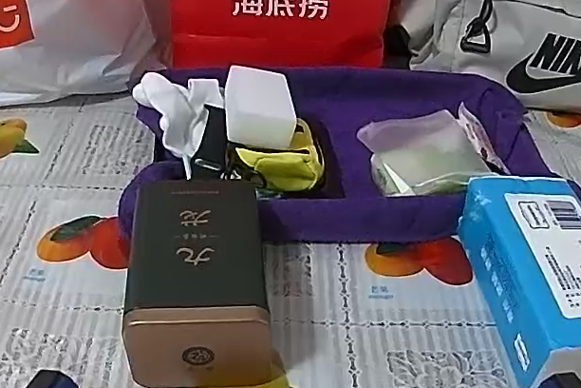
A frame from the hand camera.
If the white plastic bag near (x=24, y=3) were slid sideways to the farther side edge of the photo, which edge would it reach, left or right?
right

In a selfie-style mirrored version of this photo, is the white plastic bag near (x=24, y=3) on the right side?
yes

